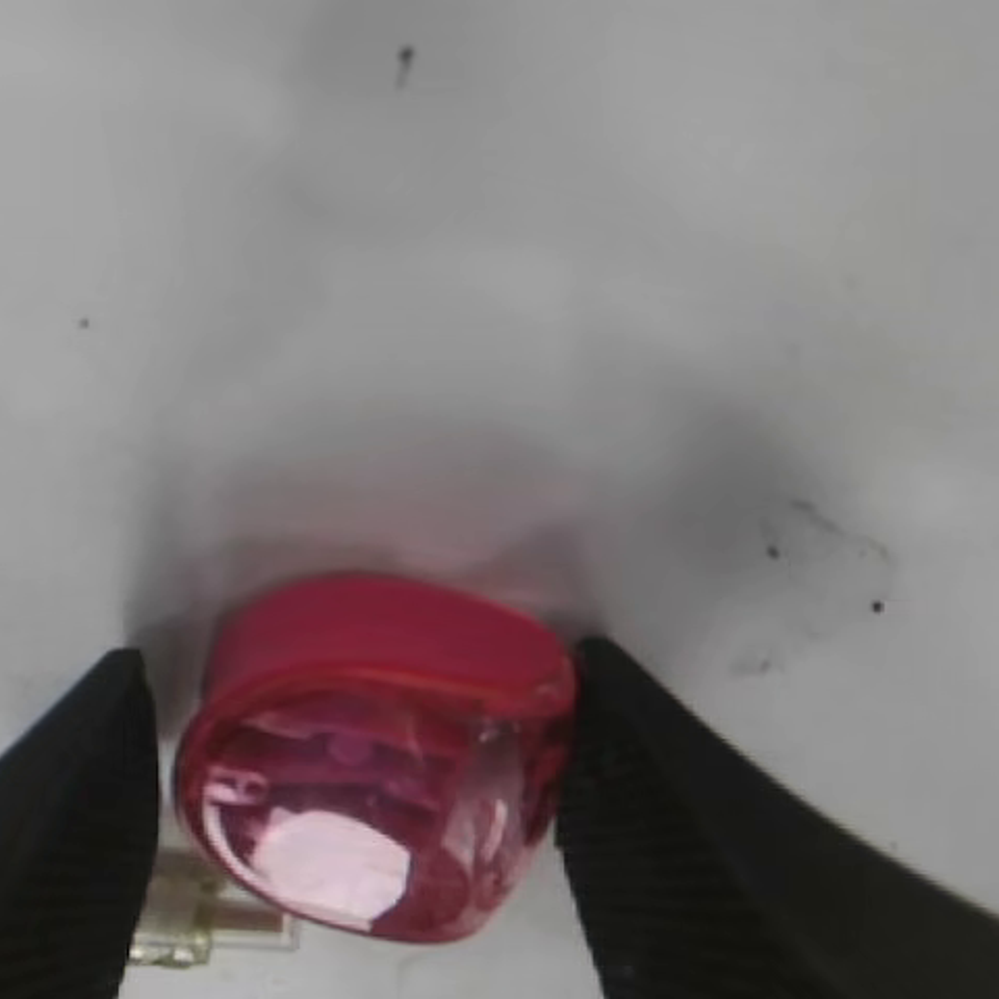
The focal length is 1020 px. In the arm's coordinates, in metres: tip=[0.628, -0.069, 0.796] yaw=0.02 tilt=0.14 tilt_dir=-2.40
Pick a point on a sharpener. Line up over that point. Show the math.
Sharpener: at (367, 760)
Where the gripper would land: (350, 674)
Gap right in the image ≈ 0.003 m
Gap up in the image ≈ 0.004 m
Image right, in the arm's axes = (cos(yaw), sin(yaw)) = (cos(0.02), sin(0.02)) = (1.000, 0.020)
Image up, in the arm's axes = (-sin(yaw), cos(yaw)) = (-0.020, 1.000)
Move = gap right × image right + gap up × image up = 0.003 × (1.000, 0.020) + 0.004 × (-0.020, 1.000) = (0.003, 0.004) m
New position = tip + move = (0.628, -0.069) + (0.003, 0.004) = (0.631, -0.065) m
Distance to move = √(0.003² + 0.004²) = 0.005 m
Lined up before the move (within 0.02 m)? 0.005 < 0.02, so yes
